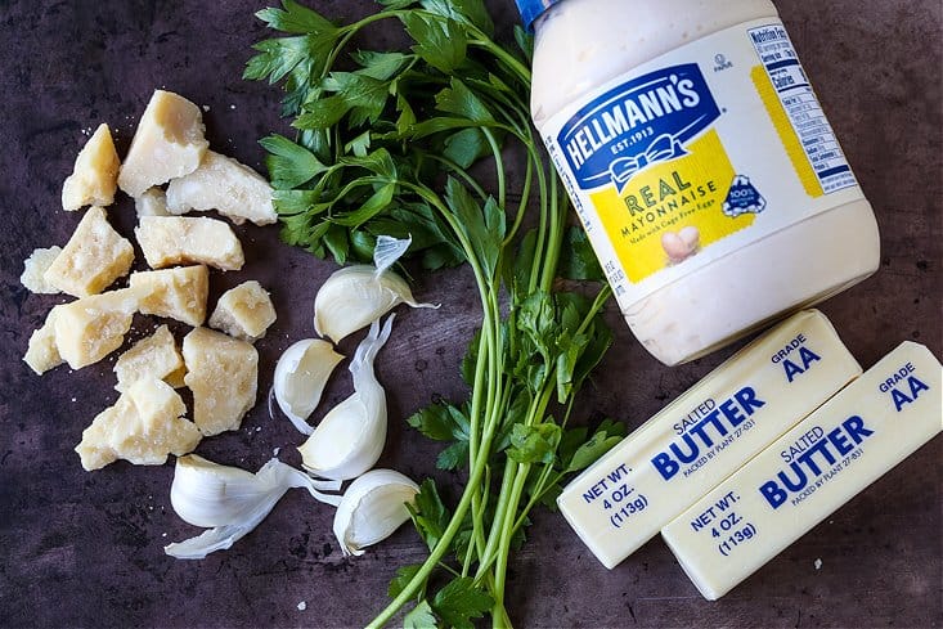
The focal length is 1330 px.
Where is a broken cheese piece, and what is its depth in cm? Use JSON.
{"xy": [139, 428], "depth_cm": 51.9}
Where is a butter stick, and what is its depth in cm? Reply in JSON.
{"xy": [706, 436], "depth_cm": 48.9}
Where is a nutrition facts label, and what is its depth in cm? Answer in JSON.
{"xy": [802, 107], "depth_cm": 45.0}
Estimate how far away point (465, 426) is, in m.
0.52
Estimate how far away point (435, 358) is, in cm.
53.3
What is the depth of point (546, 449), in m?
0.48
